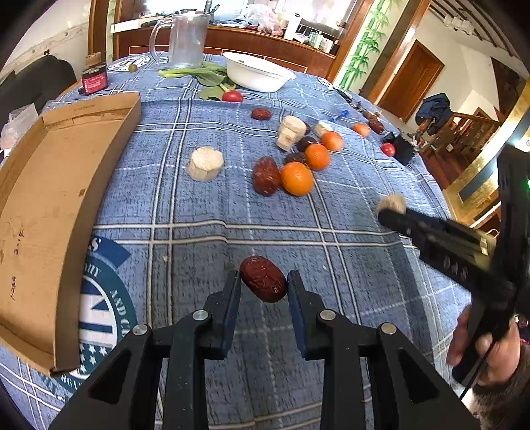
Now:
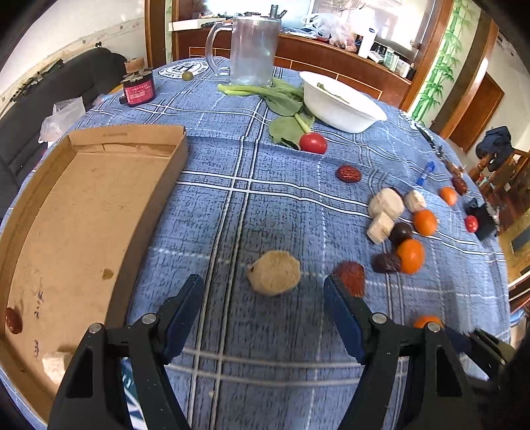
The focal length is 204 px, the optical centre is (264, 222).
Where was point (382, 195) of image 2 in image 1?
[285, 120]
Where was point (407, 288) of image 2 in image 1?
[321, 181]
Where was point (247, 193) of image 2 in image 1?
[185, 130]
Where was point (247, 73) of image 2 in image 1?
[182, 59]
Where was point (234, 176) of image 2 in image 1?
[175, 123]
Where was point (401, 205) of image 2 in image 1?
[304, 125]
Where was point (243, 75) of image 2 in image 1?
[179, 62]
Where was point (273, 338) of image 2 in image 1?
[210, 207]
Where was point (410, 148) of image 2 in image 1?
[324, 101]
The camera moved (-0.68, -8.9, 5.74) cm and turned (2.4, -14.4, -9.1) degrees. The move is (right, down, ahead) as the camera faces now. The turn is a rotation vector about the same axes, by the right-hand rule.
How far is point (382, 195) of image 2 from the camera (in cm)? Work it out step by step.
Same point in image 1: (285, 120)
Lens distortion: too large to triangulate
Depth by eye ≈ 17.3 cm
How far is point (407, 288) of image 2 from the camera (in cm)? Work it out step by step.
Same point in image 1: (321, 181)
Lens distortion: too large to triangulate
Depth by eye ≈ 15.4 cm
